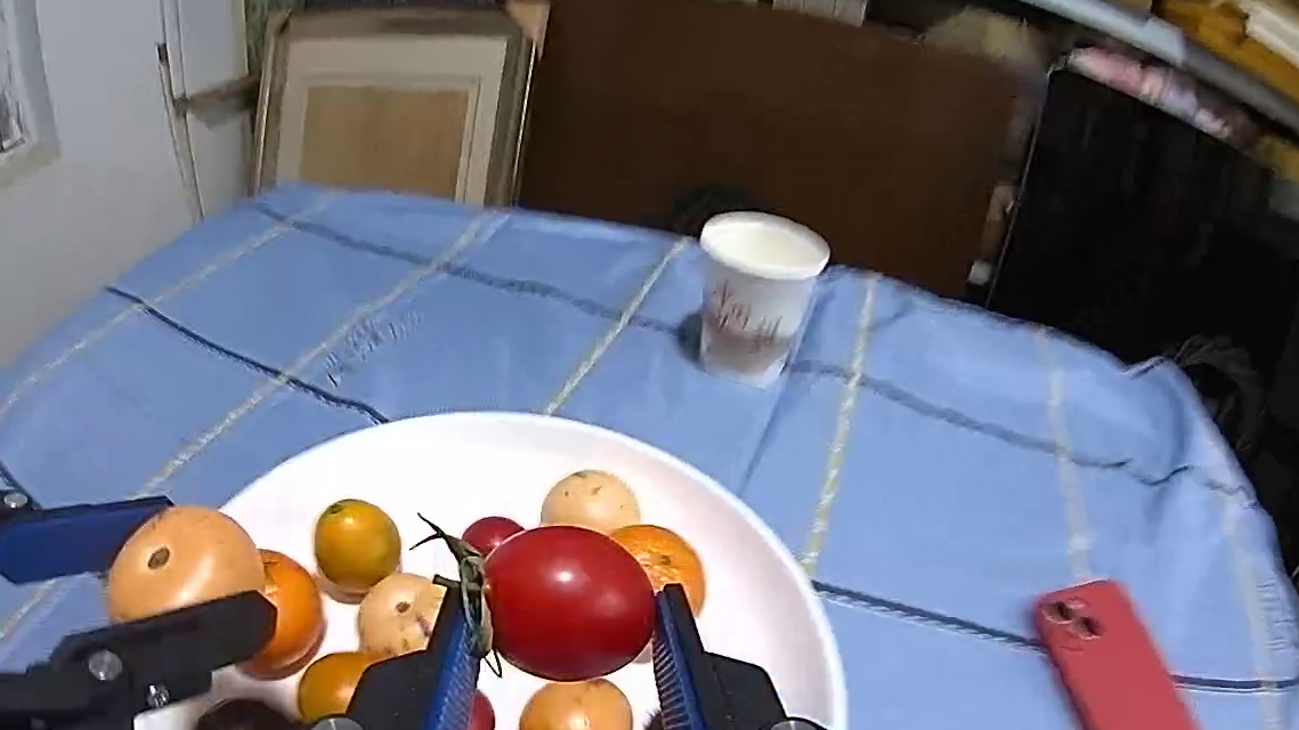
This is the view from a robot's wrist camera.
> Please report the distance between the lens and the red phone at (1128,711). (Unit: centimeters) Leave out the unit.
22.6
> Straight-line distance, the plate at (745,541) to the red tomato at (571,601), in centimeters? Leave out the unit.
18.5
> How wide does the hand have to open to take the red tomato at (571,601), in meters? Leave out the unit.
0.027
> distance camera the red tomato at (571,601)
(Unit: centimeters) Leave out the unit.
11.0
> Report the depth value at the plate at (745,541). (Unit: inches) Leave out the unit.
11.0
